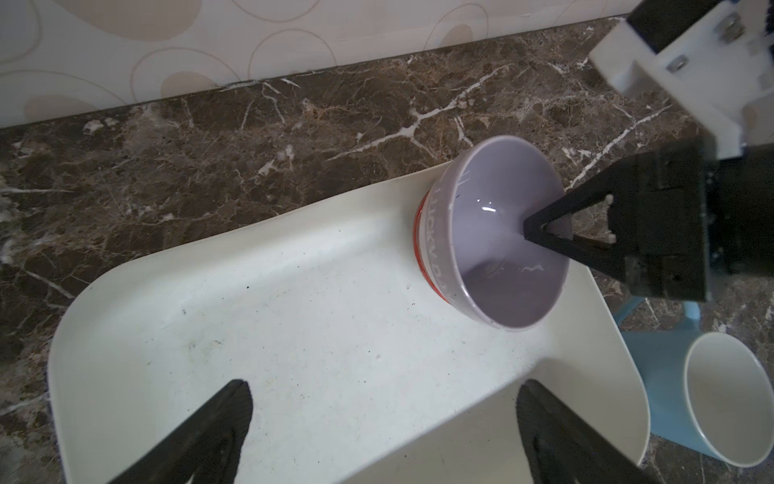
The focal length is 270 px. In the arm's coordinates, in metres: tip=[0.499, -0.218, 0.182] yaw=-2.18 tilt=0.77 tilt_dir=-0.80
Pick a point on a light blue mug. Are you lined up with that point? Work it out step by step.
Light blue mug: pixel (705, 378)
Spot straight below the gripper: (349, 354)
Offset right in the image ≈ 0.294 m
Offset up in the image ≈ -0.019 m
Image right, in the arm's axes = (cos(yaw), sin(yaw)) = (cos(-2.18), sin(-2.18)) = (-0.572, -0.820)
Image up, in the arm's axes = (-sin(yaw), cos(yaw)) = (0.820, -0.572)
Move = offset right × image right + offset up × image up = 0.294 × (-0.572, -0.820) + (-0.019) × (0.820, -0.572) = (-0.184, -0.230) m
Goal = tip + move = (0.499, -0.218) + (-0.184, -0.230) = (0.315, -0.448) m
Distance to move = √((-0.184)² + (-0.230)²) = 0.295 m
Lined up (within 0.02 m)? 0.295 ≥ 0.02, so no
